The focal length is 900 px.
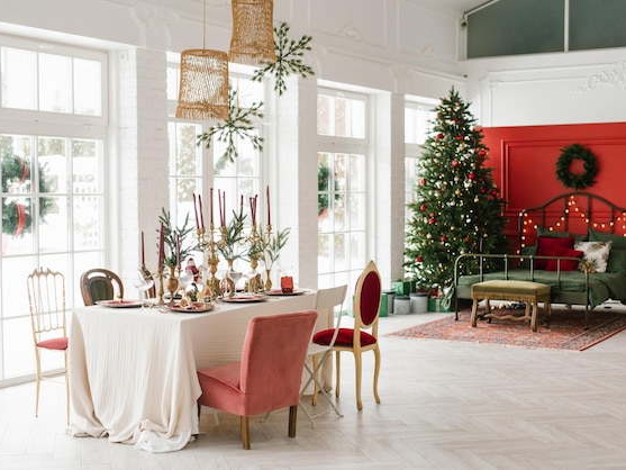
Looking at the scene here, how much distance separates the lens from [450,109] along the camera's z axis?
459 inches

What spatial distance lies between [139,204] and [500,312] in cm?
517

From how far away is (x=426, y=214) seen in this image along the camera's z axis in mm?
11506

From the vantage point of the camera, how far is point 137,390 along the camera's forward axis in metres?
5.55

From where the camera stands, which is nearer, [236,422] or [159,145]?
[236,422]

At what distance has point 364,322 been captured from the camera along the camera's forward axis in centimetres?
640

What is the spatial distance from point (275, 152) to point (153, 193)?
2.20 m

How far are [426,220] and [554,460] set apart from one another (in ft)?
21.6

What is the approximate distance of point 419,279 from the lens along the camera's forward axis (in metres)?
11.6

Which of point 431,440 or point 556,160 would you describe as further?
point 556,160

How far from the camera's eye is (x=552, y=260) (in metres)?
11.1

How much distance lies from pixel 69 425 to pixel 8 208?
2075 millimetres

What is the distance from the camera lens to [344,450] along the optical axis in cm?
536

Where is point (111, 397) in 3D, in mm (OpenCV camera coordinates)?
(-1269, 1024, 5670)

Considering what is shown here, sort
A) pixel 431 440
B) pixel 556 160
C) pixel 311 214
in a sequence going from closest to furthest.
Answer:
pixel 431 440 → pixel 311 214 → pixel 556 160

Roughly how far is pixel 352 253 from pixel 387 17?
3.00 metres

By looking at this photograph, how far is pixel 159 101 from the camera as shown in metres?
7.91

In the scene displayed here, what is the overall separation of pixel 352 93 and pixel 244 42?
5.06m

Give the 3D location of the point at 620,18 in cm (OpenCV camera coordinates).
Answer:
(410, -288, 1201)

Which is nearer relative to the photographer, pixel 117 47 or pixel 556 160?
pixel 117 47

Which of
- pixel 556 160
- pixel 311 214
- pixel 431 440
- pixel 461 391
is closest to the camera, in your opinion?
pixel 431 440

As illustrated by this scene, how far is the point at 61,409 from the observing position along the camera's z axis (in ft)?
20.7

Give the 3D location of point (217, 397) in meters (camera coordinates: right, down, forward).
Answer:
(-0.58, 0.98, 5.45)
